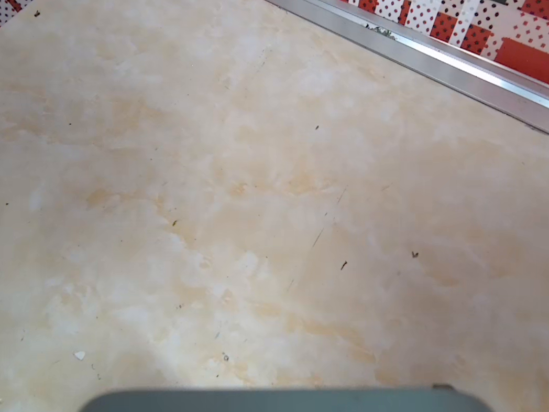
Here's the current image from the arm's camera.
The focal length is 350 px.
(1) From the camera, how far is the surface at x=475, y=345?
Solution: 20.7 cm
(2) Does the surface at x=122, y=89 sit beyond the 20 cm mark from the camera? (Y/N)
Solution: Y
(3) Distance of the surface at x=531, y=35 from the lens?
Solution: 29.1 cm
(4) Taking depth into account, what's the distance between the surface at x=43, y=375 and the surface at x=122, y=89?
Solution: 22.9 cm
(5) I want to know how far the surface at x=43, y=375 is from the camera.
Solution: 23.5 cm
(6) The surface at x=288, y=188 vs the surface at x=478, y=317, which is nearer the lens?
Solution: the surface at x=478, y=317
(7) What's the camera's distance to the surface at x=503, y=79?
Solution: 30.5 cm
